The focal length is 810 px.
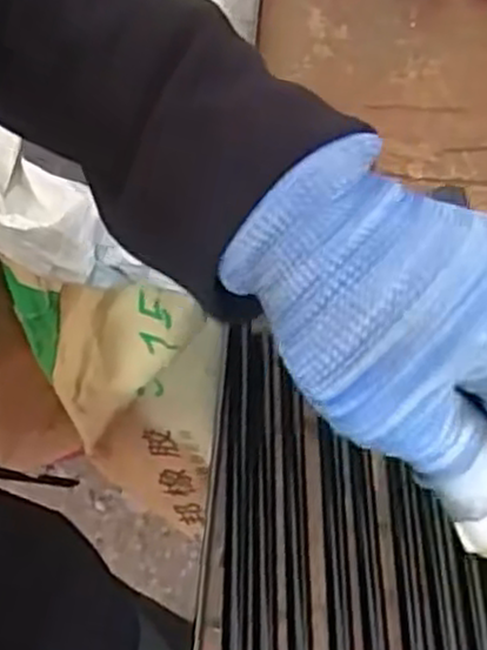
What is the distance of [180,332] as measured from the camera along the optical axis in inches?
22.47

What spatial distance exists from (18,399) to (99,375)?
0.557 feet

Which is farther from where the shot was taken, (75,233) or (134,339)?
(134,339)

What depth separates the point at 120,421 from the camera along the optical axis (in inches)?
27.78

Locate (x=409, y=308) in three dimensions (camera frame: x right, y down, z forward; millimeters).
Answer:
(40, -4, 193)

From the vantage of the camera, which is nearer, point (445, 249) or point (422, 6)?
point (445, 249)

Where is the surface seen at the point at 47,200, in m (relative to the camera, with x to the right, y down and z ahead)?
(-0.117, -0.074, 0.481)

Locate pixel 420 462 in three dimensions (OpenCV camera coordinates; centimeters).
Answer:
(4.6, 3.5, 21.5)

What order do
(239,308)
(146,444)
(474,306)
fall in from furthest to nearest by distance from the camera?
(146,444) → (239,308) → (474,306)

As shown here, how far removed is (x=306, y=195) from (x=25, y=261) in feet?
1.065

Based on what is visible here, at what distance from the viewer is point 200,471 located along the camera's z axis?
71.5cm

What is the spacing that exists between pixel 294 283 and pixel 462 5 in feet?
1.064

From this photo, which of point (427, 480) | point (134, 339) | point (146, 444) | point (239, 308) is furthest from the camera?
point (146, 444)

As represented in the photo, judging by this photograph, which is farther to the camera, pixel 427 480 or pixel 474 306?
pixel 427 480

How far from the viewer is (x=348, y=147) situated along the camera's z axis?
0.695 ft

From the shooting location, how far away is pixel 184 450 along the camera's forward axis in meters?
0.705

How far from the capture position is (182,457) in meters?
0.712

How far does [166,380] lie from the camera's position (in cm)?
65.7

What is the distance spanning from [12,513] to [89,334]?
0.508 feet

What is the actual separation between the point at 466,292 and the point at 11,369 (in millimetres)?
573

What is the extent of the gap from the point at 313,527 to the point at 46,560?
8.14 inches

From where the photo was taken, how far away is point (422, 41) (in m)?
0.441

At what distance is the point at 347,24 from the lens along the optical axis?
0.452 m
